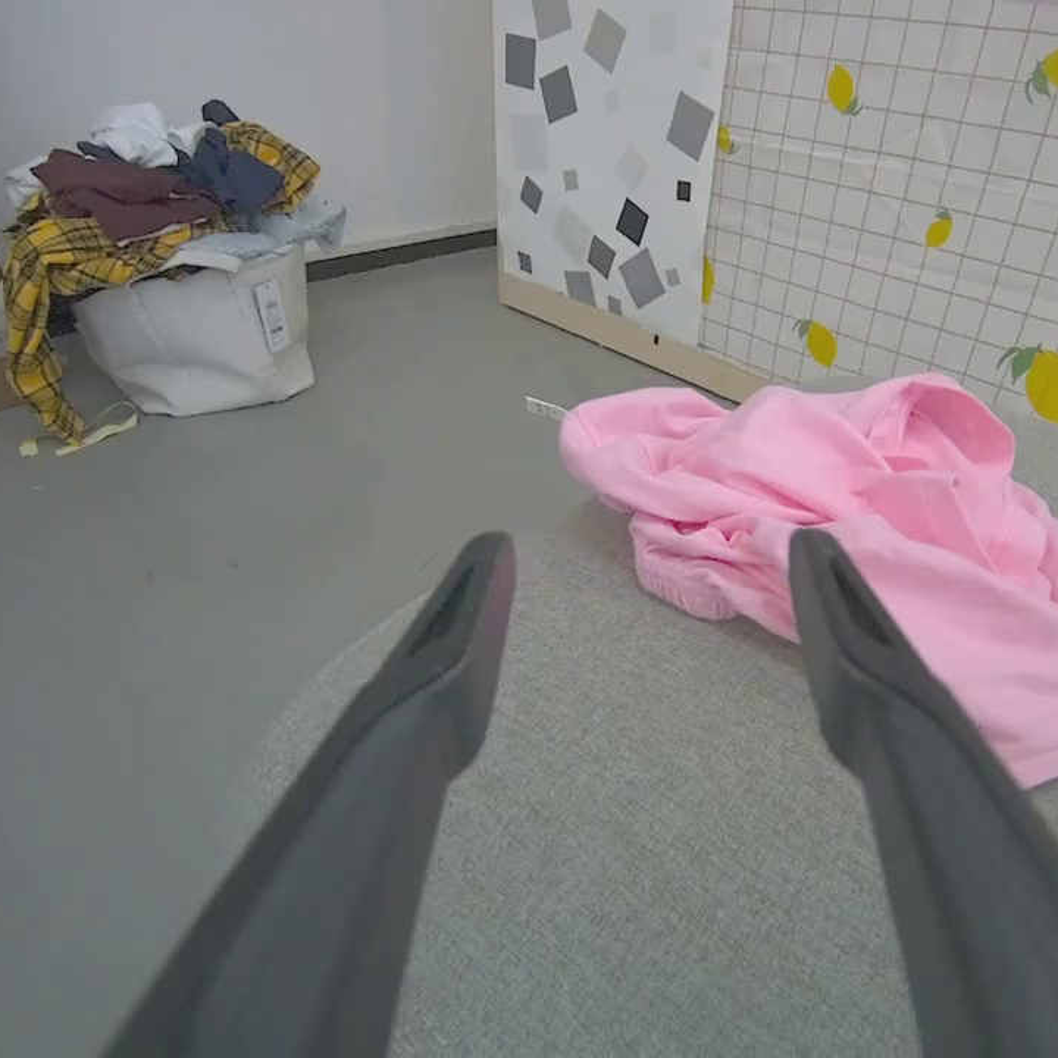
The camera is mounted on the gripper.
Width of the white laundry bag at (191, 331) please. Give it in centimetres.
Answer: 22.7 centimetres.
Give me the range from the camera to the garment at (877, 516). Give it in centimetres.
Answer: 27.9 centimetres.
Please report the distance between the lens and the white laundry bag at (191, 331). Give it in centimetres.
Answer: 108.3 centimetres.
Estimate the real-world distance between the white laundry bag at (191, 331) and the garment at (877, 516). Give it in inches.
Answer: 44.6 inches.
